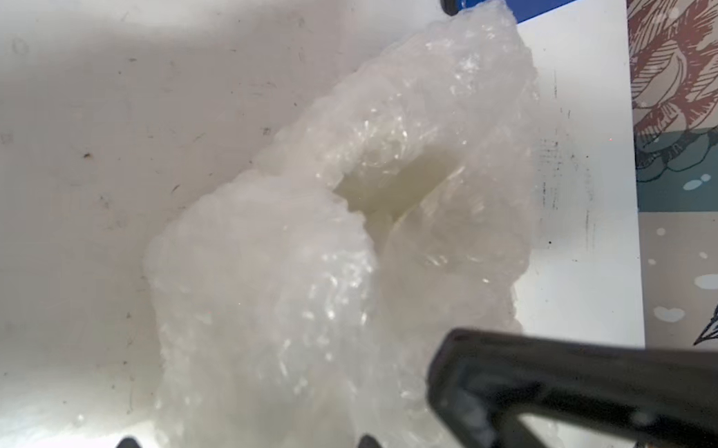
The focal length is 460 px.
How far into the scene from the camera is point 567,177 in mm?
440

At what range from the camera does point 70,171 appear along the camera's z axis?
11.8cm

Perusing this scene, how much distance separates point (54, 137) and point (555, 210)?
0.383 meters

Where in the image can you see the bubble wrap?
(301, 306)

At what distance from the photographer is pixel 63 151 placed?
4.58 inches

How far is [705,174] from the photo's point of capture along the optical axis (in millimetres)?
620

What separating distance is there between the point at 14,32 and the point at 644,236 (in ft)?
2.307

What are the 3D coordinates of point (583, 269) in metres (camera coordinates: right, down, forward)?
(0.185, 0.035, 0.466)

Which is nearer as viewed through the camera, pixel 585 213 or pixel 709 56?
pixel 585 213

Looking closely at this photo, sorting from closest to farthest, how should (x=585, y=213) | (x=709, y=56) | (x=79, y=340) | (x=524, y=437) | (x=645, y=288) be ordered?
(x=524, y=437)
(x=79, y=340)
(x=585, y=213)
(x=709, y=56)
(x=645, y=288)

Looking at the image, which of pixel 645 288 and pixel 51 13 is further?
pixel 645 288

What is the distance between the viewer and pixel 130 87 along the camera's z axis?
0.432 ft

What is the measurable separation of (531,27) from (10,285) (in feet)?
1.267

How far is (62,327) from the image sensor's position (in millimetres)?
119

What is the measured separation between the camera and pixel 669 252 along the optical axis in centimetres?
65.1

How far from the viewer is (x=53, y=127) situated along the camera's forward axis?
114mm

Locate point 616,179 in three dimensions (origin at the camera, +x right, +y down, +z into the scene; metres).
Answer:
(0.248, -0.045, 0.547)

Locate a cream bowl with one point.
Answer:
[391,177]

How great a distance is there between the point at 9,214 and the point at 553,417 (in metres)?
0.132
